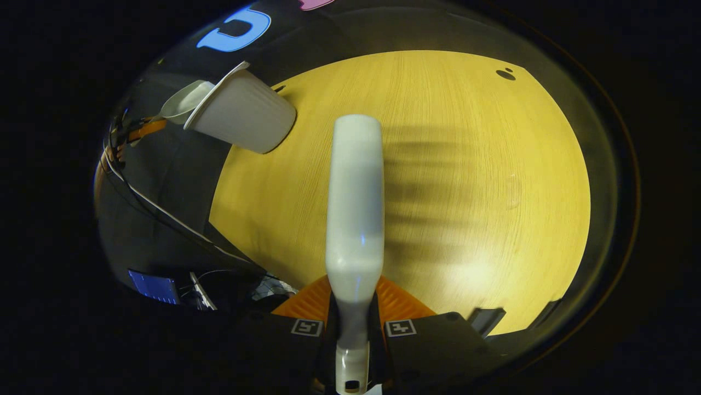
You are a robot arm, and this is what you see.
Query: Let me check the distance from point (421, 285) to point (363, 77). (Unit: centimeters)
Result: That's roughly 43.8 centimeters.
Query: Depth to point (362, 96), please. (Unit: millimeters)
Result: Its depth is about 275 millimeters.
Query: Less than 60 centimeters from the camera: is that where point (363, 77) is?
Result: Yes.
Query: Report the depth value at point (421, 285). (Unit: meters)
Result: Depth: 0.192 meters.
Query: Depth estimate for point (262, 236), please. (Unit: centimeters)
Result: Estimated at 33.4 centimeters.
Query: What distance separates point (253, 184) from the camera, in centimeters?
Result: 37.3 centimeters.
